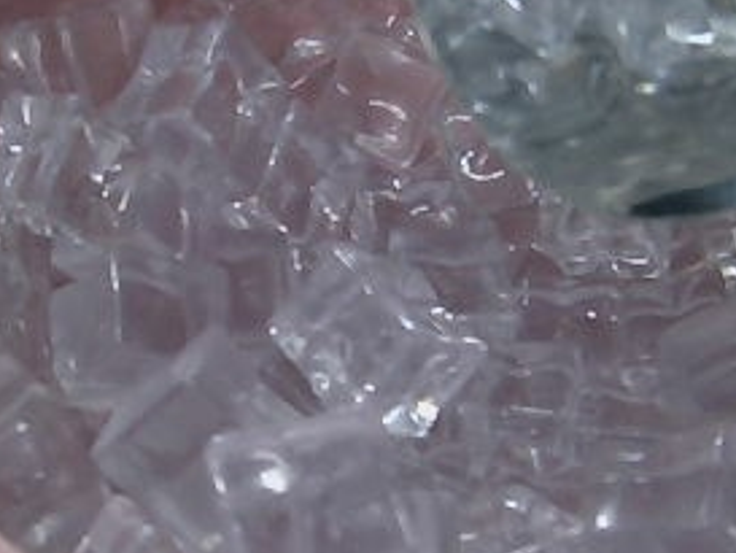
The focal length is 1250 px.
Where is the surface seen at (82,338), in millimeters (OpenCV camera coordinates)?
(-43, 9, 187)

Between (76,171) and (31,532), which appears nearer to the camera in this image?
(31,532)

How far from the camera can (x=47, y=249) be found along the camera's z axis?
0.193 m

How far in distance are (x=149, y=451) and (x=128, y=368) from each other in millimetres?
15

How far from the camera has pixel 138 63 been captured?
0.222 m

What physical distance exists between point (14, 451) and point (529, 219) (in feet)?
0.311

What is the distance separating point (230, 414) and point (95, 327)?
2.5cm

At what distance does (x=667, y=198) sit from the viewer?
19.8cm

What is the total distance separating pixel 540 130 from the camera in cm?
19.9

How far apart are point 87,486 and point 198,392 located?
23 mm

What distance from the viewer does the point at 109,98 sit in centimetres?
21.8

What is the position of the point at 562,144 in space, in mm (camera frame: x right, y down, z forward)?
(30, -20, 199)

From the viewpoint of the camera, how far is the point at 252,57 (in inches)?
8.97

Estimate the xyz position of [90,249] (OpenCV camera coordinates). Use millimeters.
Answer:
(-44, -4, 195)

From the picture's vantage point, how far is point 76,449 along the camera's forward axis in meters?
0.176

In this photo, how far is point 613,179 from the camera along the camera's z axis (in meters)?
0.198

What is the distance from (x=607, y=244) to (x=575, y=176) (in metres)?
0.019

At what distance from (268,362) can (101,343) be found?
0.085ft

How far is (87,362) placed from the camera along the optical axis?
7.31 inches
